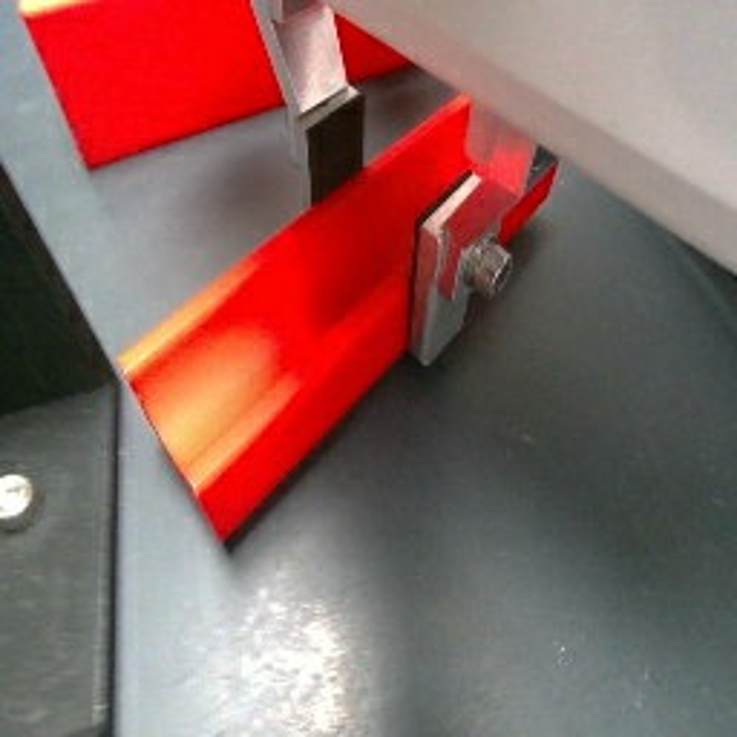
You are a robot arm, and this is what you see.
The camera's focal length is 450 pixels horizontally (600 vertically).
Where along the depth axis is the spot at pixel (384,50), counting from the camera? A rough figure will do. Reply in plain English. Approximately 23 centimetres.
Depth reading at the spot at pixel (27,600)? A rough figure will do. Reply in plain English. Around 11 centimetres.
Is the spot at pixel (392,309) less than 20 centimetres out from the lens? Yes.
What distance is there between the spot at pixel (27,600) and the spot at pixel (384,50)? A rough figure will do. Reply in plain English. About 22 centimetres apart.
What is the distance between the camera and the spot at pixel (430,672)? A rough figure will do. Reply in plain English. Close to 11 centimetres.
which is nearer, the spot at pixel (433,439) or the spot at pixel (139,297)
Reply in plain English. Closer: the spot at pixel (433,439)
